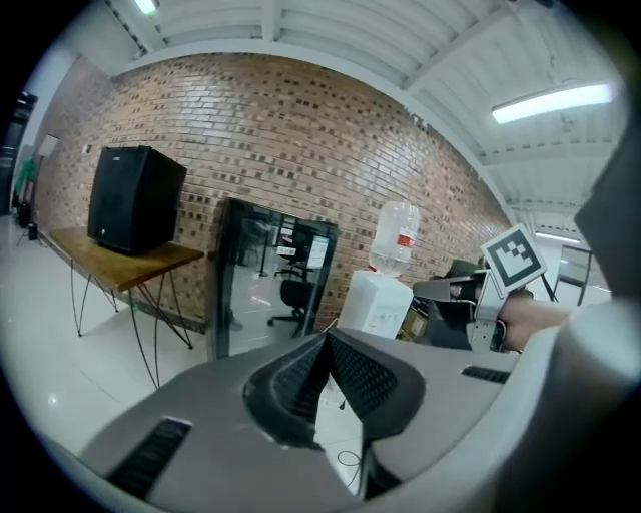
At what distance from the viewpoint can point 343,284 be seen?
3.987 ft

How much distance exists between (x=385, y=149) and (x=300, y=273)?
1254 millimetres

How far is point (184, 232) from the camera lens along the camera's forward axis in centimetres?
85.1

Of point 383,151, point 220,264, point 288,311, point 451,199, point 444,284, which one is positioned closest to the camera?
point 444,284

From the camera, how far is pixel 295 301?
51.0cm

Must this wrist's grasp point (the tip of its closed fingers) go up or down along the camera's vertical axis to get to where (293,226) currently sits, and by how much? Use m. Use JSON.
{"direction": "up", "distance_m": 0.123}

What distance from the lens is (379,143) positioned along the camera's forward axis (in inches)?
42.00

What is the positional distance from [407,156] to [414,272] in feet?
3.65

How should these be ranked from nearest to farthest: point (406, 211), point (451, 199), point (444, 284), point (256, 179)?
point (444, 284), point (406, 211), point (256, 179), point (451, 199)

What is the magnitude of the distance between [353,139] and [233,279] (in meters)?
1.24

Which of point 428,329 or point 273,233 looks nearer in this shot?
point 273,233

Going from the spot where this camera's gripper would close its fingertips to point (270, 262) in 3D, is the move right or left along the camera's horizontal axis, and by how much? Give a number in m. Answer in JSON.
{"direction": "left", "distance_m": 0.157}

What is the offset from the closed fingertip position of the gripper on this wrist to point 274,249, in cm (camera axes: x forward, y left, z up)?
(29.9, 14.5, 5.6)

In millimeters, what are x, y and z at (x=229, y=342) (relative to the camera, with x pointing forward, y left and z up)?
(371, 284, -275)

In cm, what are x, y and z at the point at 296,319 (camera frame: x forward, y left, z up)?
(53.5, 10.2, -25.6)

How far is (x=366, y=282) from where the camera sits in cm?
83.5

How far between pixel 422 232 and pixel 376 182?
69.1 cm

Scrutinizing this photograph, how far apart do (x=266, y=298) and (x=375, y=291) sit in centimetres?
53.9

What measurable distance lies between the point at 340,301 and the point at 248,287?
976mm

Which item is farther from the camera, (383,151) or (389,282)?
(383,151)

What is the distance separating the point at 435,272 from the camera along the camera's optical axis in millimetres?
1484

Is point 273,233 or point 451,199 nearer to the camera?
point 273,233

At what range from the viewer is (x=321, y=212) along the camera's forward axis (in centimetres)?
106.7

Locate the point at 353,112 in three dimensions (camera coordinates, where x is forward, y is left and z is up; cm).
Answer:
(96.8, -23.6, 113.2)

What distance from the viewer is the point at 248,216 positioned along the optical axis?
1.113 ft

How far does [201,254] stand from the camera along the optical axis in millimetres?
788

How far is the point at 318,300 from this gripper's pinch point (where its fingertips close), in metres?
0.50
